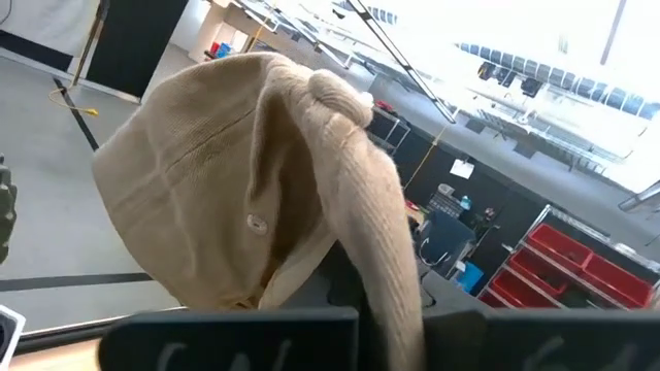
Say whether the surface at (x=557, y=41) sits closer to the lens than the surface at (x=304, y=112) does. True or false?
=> False
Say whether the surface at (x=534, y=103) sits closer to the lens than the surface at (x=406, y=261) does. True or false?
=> False
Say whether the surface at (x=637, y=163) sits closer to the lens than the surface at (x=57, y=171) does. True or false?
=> False
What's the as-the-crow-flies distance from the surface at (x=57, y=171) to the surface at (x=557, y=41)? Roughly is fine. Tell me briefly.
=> It comes to 4.6 m.
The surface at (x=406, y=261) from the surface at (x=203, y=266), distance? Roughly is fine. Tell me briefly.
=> 0.1 m
